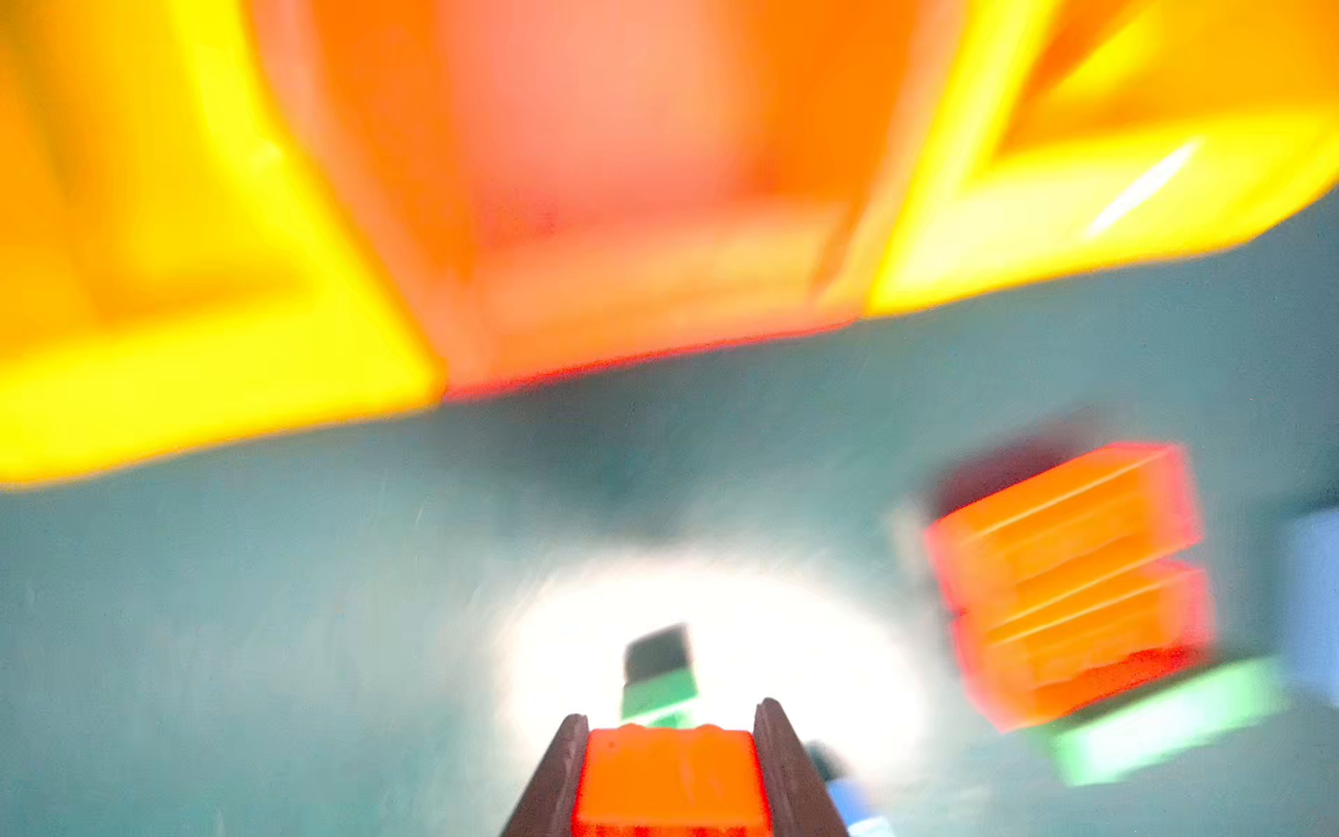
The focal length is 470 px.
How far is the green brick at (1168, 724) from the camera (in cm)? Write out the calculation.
True size ≈ 2.4 cm
Opposite edges: (1155, 687), (1178, 752)
Size in pixels = √((1178 - 1155)² + (752 - 687)²) = 69 px
Distance from the camera = focal length · true size / size in pixels = 470 · 2.4 / 69 = 16.3 cm
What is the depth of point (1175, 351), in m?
0.169
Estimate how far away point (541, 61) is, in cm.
14.3
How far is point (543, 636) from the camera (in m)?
0.170
